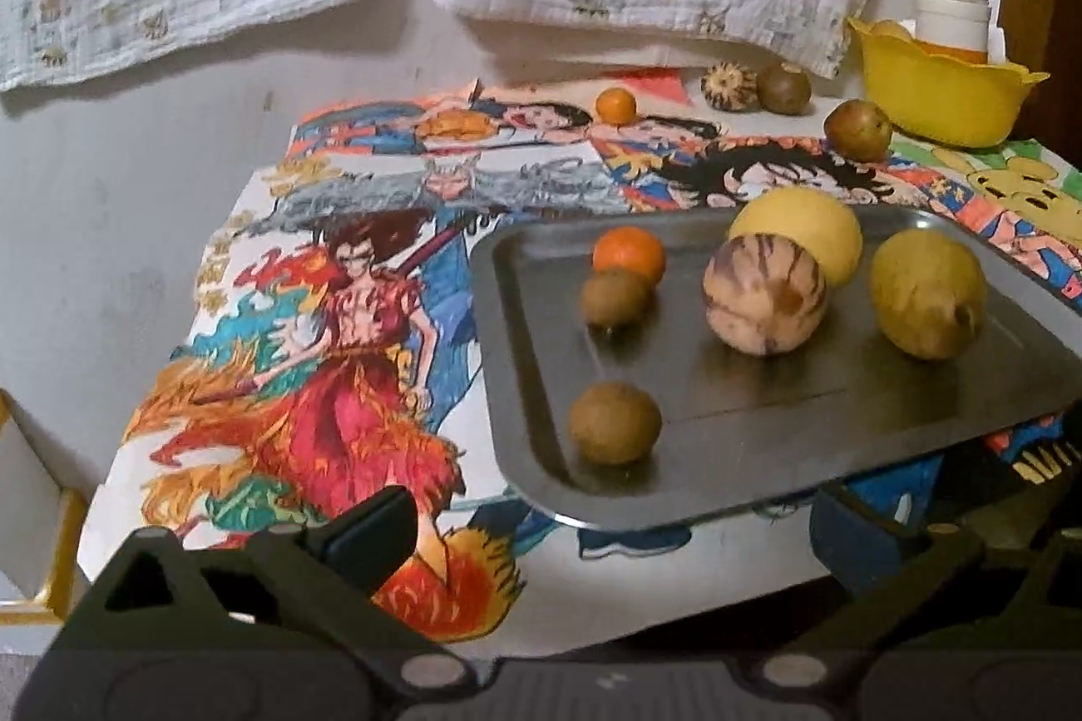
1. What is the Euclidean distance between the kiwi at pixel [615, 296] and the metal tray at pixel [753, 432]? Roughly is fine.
Approximately 8 centimetres.
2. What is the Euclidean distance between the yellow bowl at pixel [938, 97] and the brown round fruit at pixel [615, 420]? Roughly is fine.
Approximately 50 centimetres.
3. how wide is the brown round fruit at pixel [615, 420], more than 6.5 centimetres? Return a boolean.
false
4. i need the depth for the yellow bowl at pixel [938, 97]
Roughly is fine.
Close to 49 centimetres.
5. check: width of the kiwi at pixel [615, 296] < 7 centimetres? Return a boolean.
true
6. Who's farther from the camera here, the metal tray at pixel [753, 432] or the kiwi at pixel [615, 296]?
The farther one is the kiwi.
